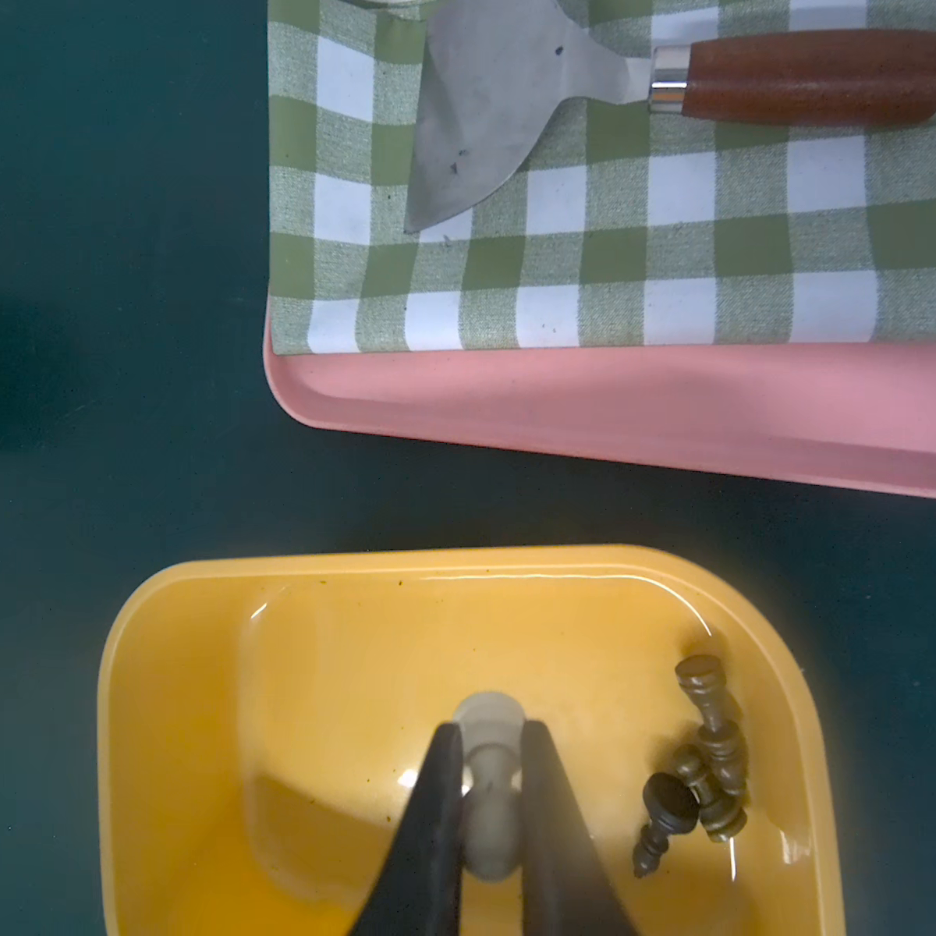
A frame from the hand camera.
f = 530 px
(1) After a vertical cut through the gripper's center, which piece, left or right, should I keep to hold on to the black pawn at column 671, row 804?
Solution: right
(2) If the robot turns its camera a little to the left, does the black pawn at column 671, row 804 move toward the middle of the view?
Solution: no
